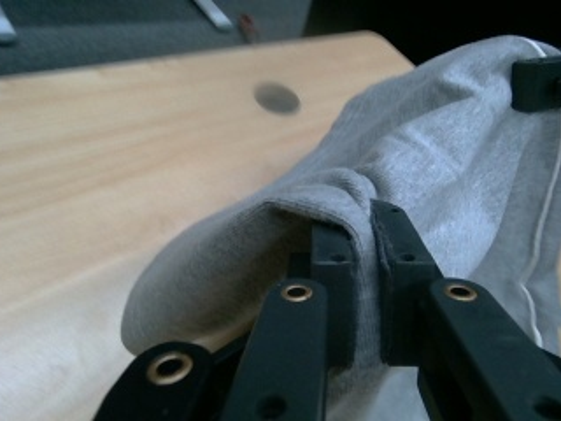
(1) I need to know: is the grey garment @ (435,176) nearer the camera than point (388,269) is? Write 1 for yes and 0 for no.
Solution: 0
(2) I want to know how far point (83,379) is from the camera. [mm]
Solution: 217
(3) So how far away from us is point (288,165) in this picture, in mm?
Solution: 351
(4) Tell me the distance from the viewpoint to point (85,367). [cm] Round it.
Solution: 22
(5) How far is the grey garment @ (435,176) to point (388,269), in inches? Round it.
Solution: 2
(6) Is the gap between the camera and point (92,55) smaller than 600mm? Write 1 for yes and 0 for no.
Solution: 0
